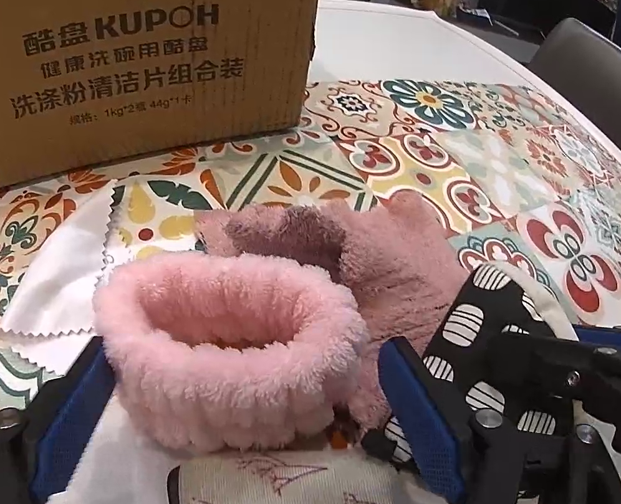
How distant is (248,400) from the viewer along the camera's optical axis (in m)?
0.09

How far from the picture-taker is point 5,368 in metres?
0.12

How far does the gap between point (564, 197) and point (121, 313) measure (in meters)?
0.35

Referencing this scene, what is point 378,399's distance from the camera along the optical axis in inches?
5.11

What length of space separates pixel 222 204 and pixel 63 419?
0.15 m

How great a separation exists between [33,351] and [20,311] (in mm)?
18

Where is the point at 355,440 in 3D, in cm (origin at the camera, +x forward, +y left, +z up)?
(12.2, -1.7, -6.5)

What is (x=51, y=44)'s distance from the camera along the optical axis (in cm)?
13.6

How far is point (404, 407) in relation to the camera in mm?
97

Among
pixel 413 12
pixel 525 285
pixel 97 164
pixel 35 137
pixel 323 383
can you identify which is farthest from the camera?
pixel 413 12

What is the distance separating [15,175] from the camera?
0.18m

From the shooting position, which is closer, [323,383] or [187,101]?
[323,383]

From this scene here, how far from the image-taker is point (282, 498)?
105 millimetres

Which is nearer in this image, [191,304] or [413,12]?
[191,304]

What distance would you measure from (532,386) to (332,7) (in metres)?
0.59

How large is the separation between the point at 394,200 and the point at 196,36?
0.15 metres

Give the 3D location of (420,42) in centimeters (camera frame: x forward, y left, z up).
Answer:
(47.4, -16.8, 29.2)

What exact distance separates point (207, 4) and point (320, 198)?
126 mm

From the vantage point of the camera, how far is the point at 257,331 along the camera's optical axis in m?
0.12

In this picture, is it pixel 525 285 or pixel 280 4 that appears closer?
pixel 525 285

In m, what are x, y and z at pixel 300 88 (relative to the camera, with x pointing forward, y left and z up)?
(0.232, 0.004, 0.105)

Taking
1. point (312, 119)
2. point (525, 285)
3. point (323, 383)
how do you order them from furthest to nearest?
point (312, 119)
point (525, 285)
point (323, 383)

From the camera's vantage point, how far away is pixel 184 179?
0.701ft
